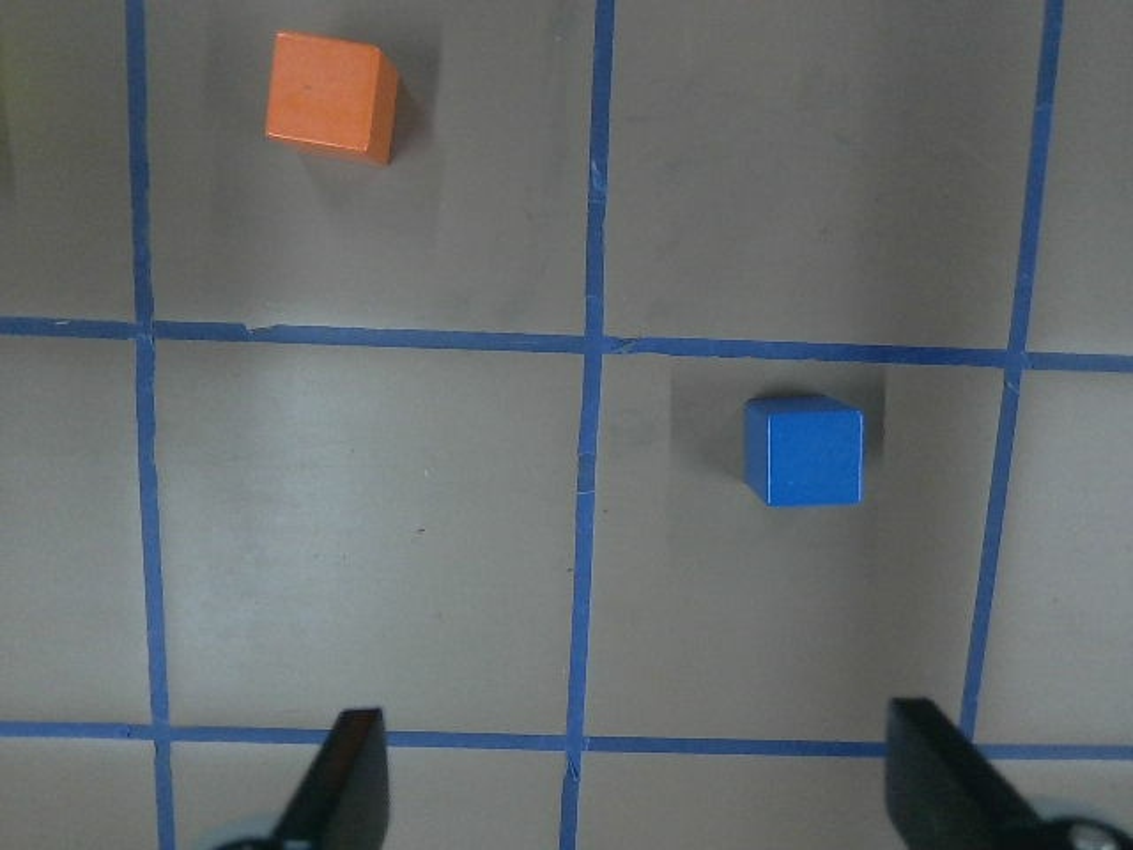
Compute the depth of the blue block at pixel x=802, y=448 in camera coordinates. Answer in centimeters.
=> About 41.3 centimeters
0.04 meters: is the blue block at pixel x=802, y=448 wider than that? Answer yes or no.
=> Yes
